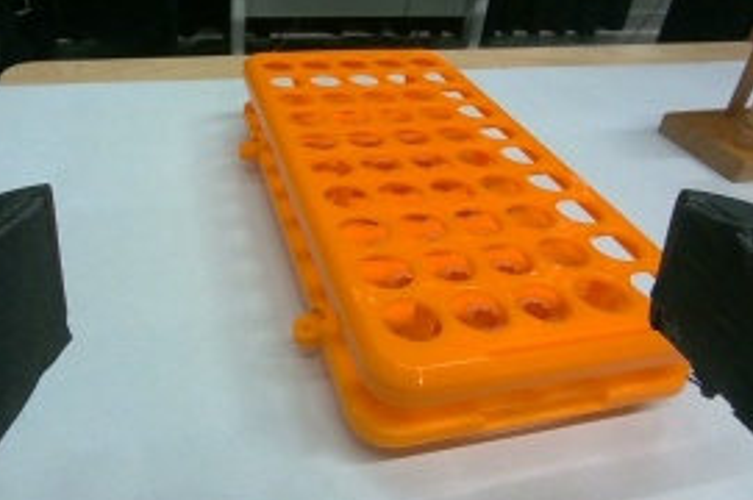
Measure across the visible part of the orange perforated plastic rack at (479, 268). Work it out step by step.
True span: about 12.7 cm
Opposite edges: (299, 269), (594, 191)
Span in the image = sqrt((594 - 299)^2 + (269 - 191)^2) = 305 px
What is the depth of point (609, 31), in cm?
259.5
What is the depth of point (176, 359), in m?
0.226
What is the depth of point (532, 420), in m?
0.194
